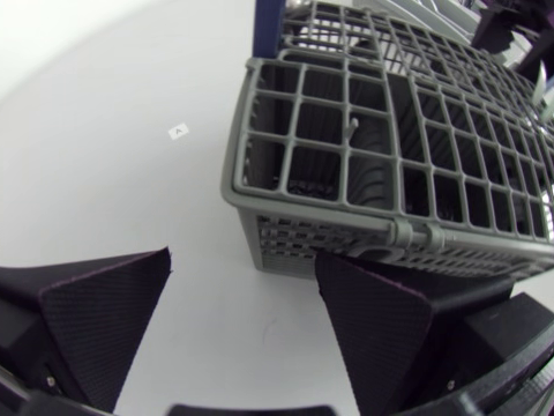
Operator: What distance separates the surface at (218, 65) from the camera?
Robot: Looks like 0.272 metres.
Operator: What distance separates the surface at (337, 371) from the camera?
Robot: Looks like 0.152 metres.
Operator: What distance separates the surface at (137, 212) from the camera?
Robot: Looks like 0.194 metres.
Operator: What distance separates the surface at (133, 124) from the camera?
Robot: Looks like 0.232 metres.
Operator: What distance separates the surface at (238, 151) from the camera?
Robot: Looks like 0.082 metres.
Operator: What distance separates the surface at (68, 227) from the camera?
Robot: Looks like 0.183 metres.
